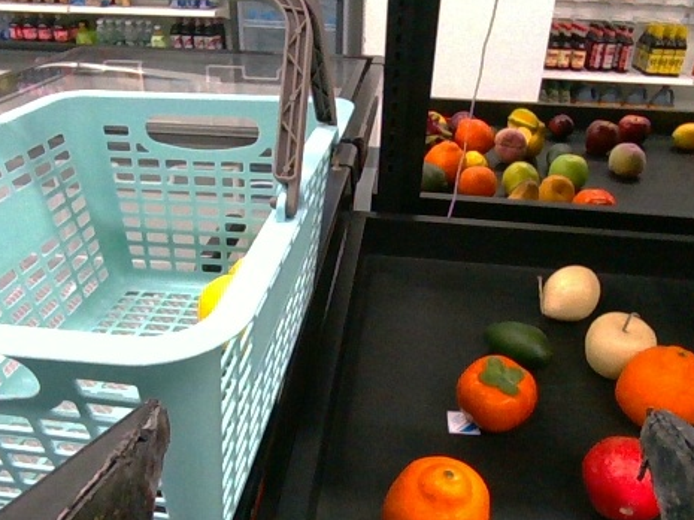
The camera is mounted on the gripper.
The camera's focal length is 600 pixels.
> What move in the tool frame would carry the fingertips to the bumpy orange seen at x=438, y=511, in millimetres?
Using the gripper's own axes, the move from the fingertips to the bumpy orange seen at x=438, y=511 is 62 millimetres right, 320 millimetres down and 253 millimetres forward.
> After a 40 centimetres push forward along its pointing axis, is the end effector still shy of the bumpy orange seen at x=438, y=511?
no
